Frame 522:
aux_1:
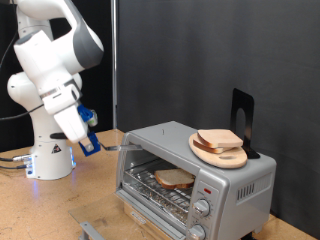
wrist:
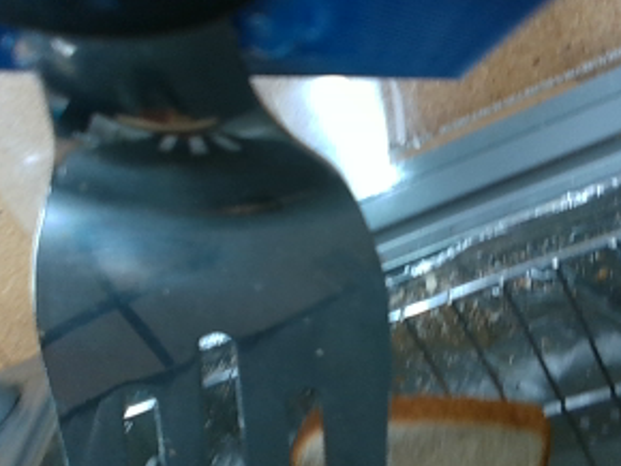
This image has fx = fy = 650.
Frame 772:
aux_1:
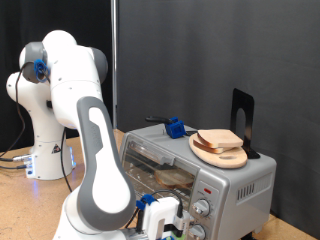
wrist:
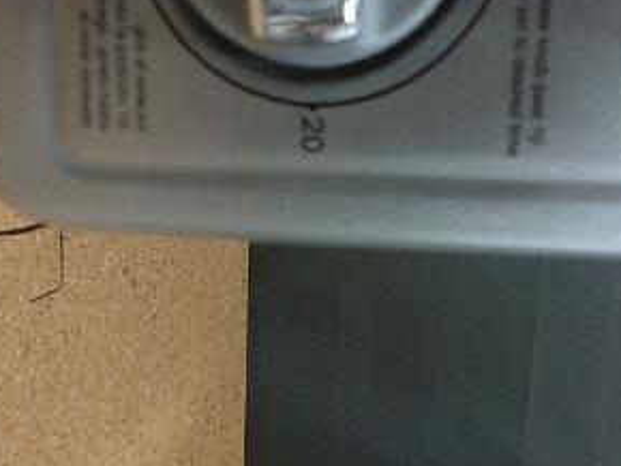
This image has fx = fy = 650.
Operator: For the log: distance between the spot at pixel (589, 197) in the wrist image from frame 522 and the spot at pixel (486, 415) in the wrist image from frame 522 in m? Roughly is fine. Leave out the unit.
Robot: 0.09
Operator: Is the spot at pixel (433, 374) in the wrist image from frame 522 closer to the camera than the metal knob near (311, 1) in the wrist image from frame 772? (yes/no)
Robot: No
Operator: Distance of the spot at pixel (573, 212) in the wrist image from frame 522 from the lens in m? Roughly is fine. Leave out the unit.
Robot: 0.25
